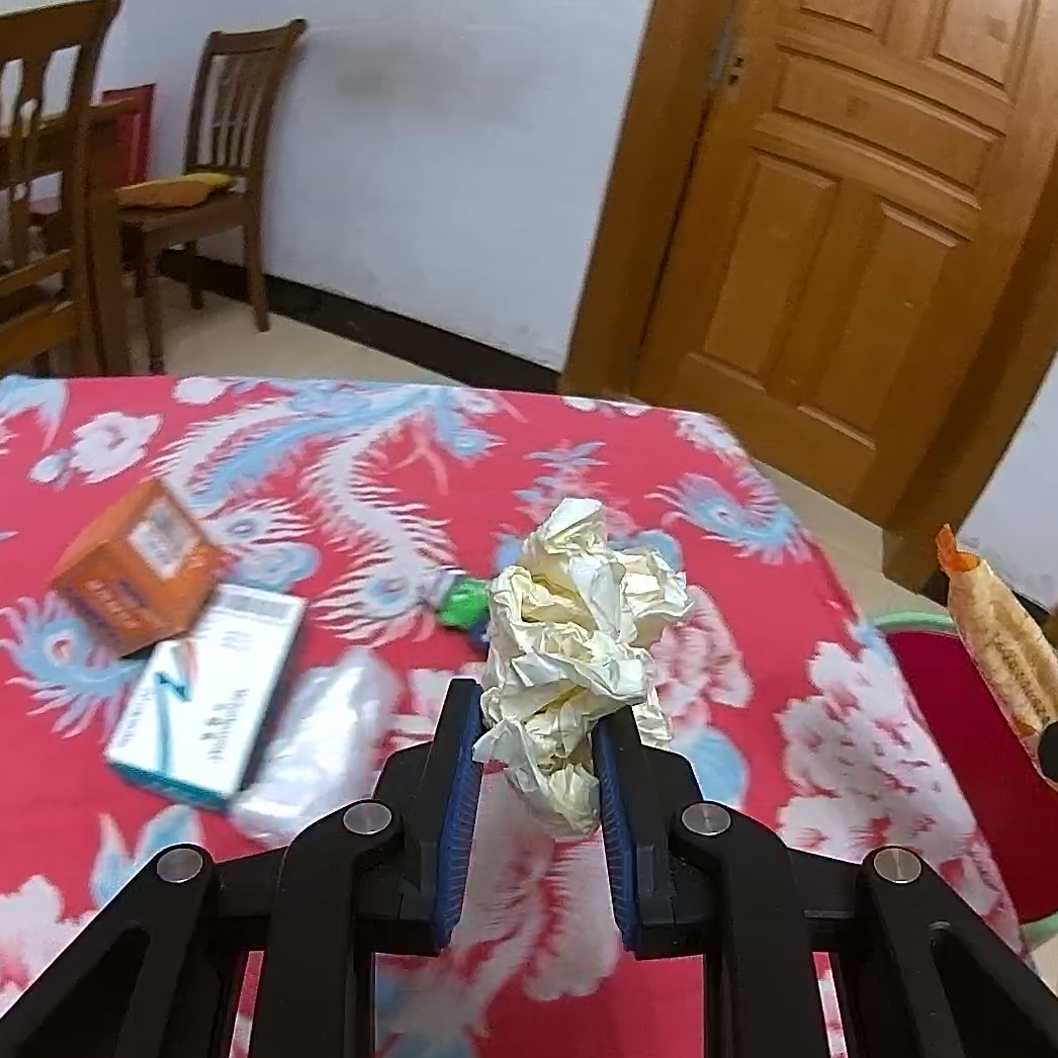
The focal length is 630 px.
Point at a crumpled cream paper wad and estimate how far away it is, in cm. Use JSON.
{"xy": [579, 645], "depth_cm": 10.9}
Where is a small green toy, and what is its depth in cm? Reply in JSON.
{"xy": [462, 605], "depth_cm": 25.3}
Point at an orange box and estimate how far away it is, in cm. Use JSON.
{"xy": [139, 569], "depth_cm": 18.2}
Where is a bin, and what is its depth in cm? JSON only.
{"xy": [963, 706], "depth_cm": 38.9}
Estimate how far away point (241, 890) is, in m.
0.065
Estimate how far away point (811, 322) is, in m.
1.330
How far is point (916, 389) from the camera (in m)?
1.257
